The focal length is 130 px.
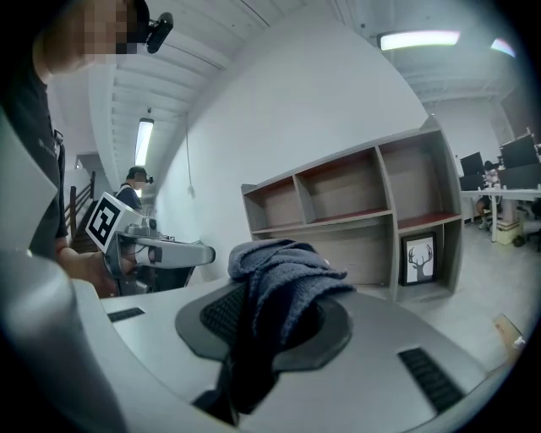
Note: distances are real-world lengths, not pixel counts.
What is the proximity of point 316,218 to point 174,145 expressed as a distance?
2.60 m

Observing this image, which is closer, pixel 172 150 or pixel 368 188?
pixel 368 188

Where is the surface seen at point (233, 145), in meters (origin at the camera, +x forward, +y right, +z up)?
(0.896, -0.271, 0.523)

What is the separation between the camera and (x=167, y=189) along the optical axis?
2.22 metres

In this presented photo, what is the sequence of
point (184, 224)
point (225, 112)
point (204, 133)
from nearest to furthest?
point (225, 112), point (204, 133), point (184, 224)

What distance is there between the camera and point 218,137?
3.310 ft

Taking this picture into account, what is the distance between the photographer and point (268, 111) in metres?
0.68

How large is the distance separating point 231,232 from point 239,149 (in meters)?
0.66

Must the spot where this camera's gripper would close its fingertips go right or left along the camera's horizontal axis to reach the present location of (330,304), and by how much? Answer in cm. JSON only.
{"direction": "right", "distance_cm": 4.2}

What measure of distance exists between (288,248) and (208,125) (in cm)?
152.5

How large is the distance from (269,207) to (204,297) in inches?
27.49

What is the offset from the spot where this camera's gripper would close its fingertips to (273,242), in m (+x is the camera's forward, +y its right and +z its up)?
(0.004, 0.011, 0.027)

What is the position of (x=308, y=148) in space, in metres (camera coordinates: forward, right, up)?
(0.576, 0.196, 0.319)

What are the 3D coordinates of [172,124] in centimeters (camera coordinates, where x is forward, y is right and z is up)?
(159.9, -164.7, 150.4)

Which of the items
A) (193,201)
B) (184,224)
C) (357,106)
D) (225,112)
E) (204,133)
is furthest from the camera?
(184,224)

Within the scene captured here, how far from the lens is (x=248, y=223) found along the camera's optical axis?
2.236ft

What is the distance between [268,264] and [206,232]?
1.39m

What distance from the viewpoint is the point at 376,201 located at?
426mm

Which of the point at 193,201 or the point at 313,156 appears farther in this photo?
the point at 193,201

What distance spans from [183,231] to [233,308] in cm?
216.8

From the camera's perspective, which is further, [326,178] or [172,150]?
[172,150]

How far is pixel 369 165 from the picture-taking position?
1.389 feet

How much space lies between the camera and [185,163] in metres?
1.52

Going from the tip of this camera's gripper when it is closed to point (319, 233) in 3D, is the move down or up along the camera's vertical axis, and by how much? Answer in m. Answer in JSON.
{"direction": "down", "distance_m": 0.047}

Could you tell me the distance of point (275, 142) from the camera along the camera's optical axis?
2.249 ft

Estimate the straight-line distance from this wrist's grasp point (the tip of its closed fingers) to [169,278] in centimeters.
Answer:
14.7

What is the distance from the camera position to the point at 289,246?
0.363 ft
